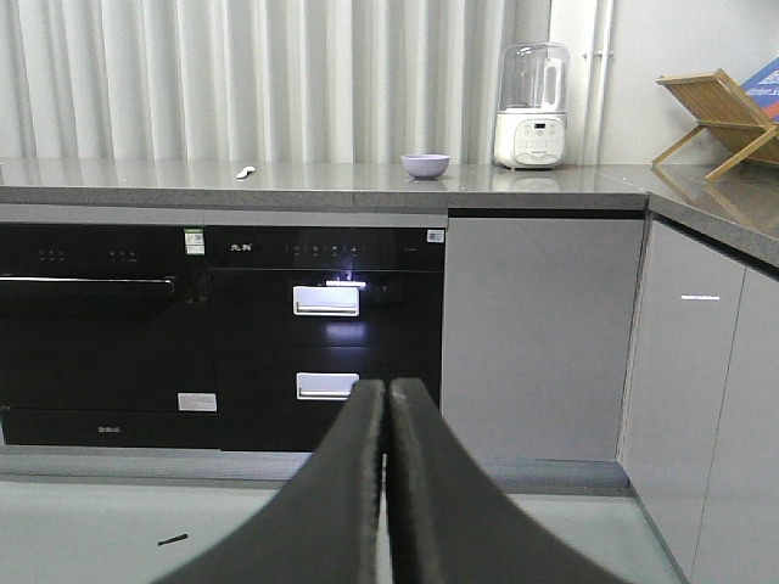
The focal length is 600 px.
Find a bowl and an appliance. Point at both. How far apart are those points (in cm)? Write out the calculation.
Bowl: pixel (426, 166), depth ≈ 158.4 cm
Appliance: pixel (532, 108), depth ≈ 181.8 cm
Difference in the image plane ≈ 39.3 cm
Depth difference = 181.8 − 158.4 = 23.4 cm
Total distance = √(difference in the image plane² + depth difference²) = √(39.3² + 23.4²) = 45.7 cm
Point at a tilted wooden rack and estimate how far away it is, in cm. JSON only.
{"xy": [718, 116], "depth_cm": 171.5}
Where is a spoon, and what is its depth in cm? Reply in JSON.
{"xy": [244, 173], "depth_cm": 166.5}
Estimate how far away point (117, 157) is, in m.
2.079
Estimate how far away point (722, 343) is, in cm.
108.2
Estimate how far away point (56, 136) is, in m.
2.090
